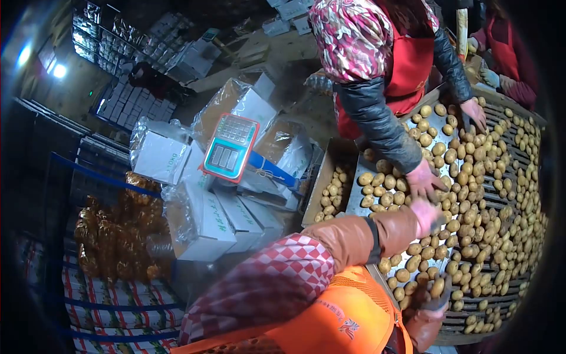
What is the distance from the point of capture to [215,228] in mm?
892

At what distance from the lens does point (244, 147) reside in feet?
2.110

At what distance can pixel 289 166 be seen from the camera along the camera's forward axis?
3.381 feet

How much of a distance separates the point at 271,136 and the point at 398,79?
0.919 m

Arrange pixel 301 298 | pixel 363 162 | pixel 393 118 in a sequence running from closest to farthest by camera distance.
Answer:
pixel 301 298
pixel 393 118
pixel 363 162

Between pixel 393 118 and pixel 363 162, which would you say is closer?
pixel 393 118

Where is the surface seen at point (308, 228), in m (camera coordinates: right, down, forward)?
(0.058, 0.107, 0.319)

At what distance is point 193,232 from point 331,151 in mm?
768

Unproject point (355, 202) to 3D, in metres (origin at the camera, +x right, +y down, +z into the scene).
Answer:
(0.275, 0.110, 0.586)

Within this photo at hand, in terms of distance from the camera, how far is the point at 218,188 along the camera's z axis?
4.072 ft

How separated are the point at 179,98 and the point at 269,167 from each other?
9.674 feet

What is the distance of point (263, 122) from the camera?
3.469 feet

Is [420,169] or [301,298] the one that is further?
[420,169]

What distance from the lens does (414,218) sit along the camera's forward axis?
0.305 m

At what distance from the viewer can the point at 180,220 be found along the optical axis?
3.281 feet

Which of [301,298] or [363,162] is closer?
[301,298]

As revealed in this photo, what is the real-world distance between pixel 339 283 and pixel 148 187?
203.9 centimetres

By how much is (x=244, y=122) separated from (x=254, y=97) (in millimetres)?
335

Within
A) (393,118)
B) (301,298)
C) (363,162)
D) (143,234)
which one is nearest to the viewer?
(301,298)

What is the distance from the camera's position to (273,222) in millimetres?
1405

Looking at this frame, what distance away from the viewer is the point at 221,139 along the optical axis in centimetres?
64.6

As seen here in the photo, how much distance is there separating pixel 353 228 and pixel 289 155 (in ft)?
2.419

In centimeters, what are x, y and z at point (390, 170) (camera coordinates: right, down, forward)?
(38.5, -0.1, 52.8)
